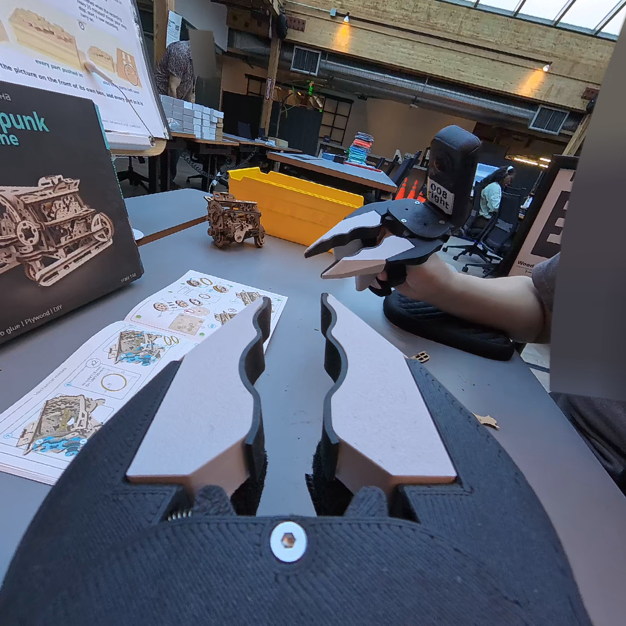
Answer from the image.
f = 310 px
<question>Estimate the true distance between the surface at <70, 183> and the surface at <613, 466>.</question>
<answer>22.1 inches.</answer>
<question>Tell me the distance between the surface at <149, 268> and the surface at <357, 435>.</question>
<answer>16.1 inches.</answer>
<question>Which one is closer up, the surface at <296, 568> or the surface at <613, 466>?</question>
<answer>The surface at <296, 568>.</answer>
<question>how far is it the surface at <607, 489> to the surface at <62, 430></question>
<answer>16.6 inches.</answer>
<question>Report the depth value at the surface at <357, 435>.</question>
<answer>2.8 inches.</answer>
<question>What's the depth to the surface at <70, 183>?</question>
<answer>10.5 inches.</answer>
